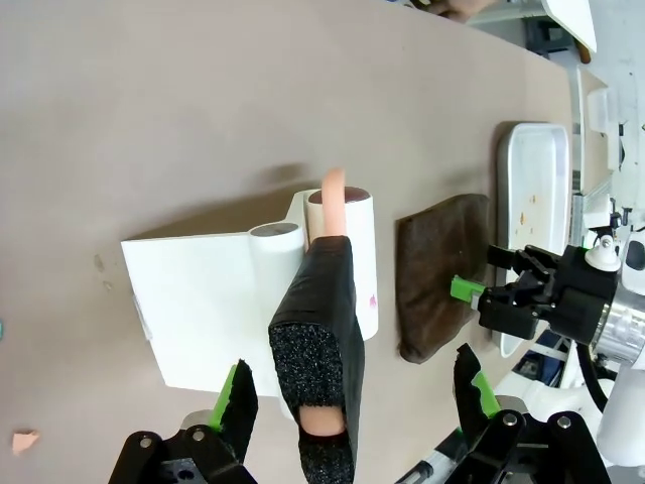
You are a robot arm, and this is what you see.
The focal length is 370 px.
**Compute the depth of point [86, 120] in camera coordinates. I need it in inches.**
About 6.6 in

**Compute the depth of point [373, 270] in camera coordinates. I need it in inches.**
About 9.7 in

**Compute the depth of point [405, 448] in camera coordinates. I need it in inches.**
About 17.3 in

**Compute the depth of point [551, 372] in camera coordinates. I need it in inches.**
About 74.2 in

